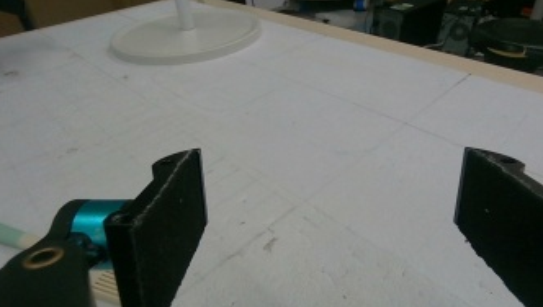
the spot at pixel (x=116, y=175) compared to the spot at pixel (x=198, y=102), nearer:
The spot at pixel (x=116, y=175)
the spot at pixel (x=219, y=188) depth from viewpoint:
24.8 cm
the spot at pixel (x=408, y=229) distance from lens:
20.2 cm
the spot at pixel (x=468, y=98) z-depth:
31.7 cm
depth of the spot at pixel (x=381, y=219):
21.0 cm
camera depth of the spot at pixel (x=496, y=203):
8.2 cm
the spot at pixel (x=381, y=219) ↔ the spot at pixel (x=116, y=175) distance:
19.2 cm
